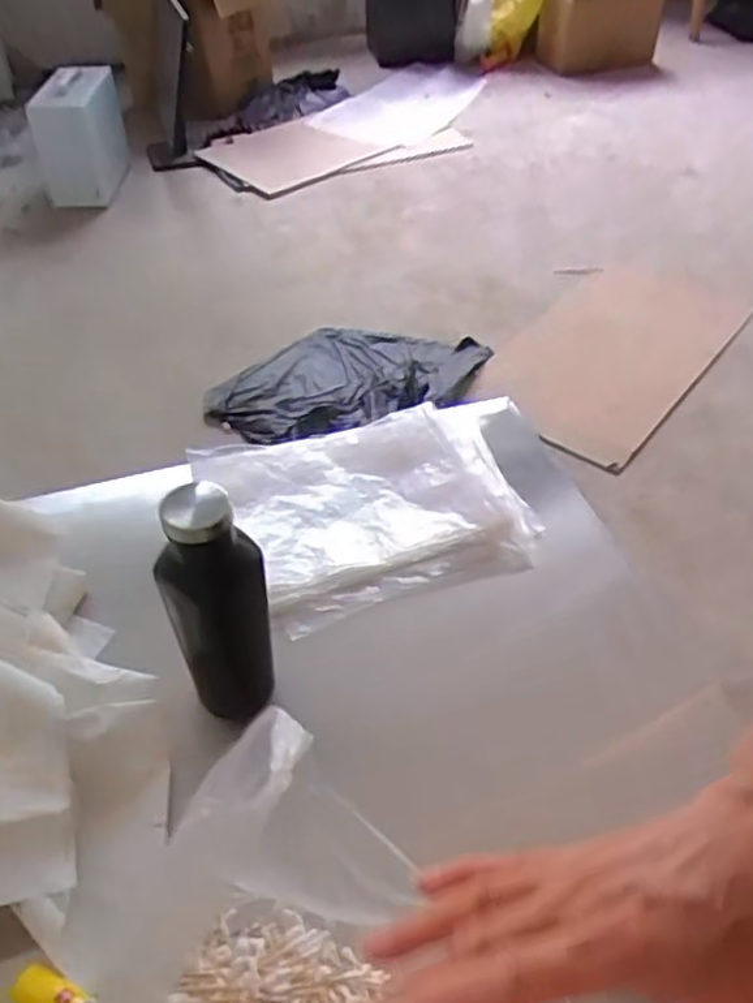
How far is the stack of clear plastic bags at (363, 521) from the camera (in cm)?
82.6
